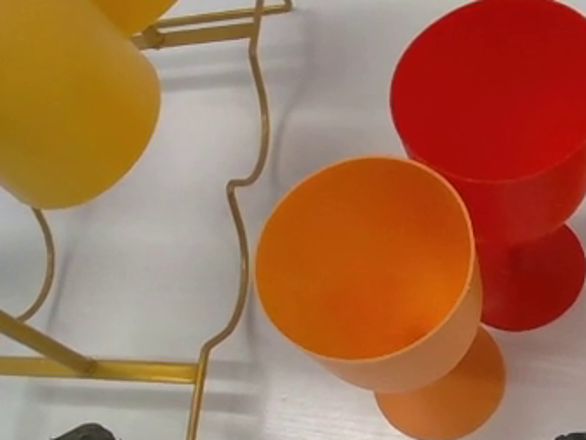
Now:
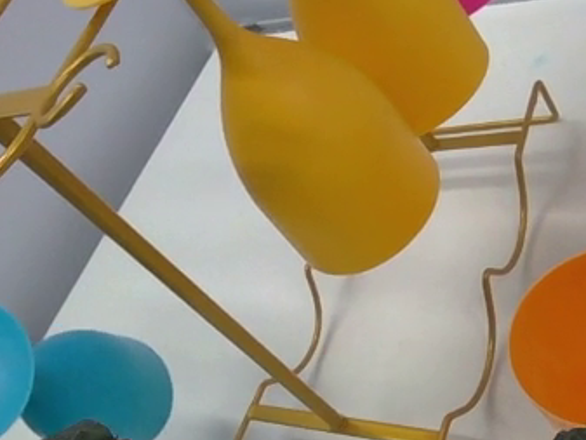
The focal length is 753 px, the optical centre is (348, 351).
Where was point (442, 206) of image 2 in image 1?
[171, 113]
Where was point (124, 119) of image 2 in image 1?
out of view
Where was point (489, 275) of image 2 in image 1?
[234, 187]
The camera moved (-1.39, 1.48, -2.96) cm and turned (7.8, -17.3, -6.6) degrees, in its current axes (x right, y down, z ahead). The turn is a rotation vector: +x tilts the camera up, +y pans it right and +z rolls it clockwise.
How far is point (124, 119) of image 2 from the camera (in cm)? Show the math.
Match in image 1: out of view, so can't triangulate
Depth ≈ 89.6 cm
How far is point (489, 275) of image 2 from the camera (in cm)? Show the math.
Match in image 1: (234, 187)
Lens distortion: small
Without the rotation = (234, 187) rotated by (-7.8, 17.3, 6.6) degrees = (476, 293)
Parallax in y = 293 - 275 = 18 px
Pixels from centre = 293 - 351 = -58 px
Depth = (focal length · move down - pixels from centre · move ahead) / parallax = (753 · 1.48 - (-58) · (-2.96)) / 18 = (1114.44 - 171.68) / 18 = 942.76 / 18 = 52.4 cm
